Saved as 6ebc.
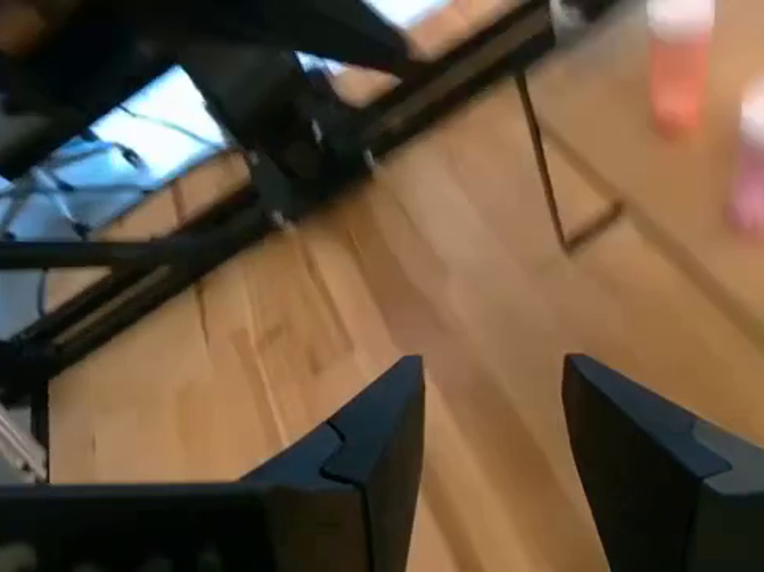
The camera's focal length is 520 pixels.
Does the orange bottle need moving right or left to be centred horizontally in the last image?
left
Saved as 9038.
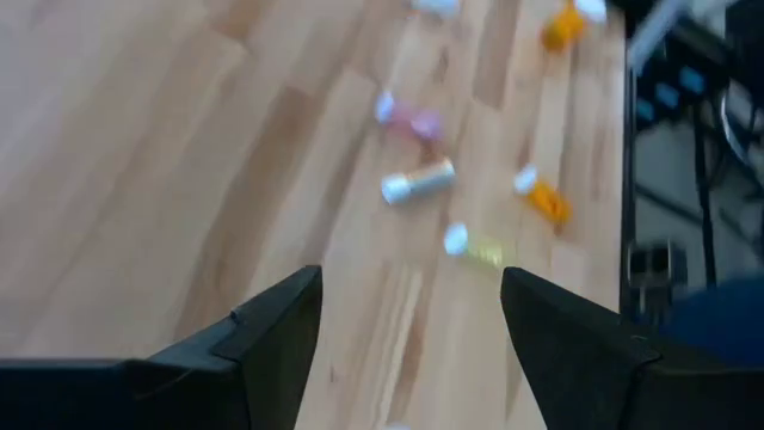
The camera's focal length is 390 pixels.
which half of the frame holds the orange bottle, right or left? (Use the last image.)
right
